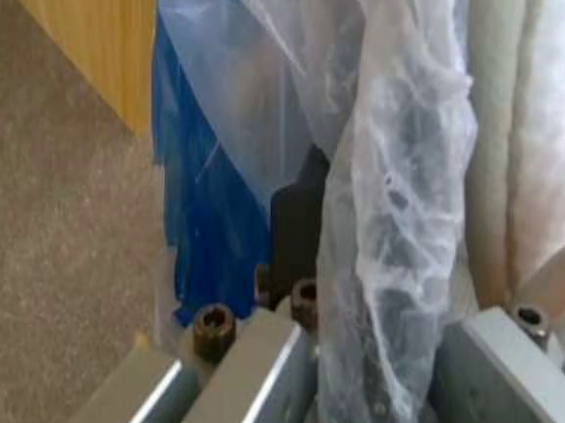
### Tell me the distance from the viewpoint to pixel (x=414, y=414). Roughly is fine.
Approximately 9 centimetres

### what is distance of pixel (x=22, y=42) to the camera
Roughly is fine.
Approximately 48 centimetres

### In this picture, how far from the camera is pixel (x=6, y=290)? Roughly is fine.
Approximately 43 centimetres

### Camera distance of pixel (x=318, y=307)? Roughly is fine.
Approximately 10 centimetres

